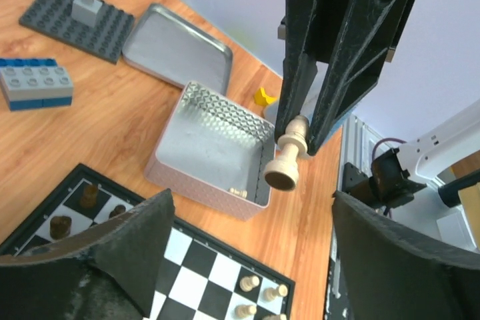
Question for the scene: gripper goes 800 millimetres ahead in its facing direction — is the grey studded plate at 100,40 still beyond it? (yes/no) no
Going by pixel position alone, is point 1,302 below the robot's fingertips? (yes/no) yes
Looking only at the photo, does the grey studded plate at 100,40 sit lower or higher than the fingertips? higher
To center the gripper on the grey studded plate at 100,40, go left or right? left
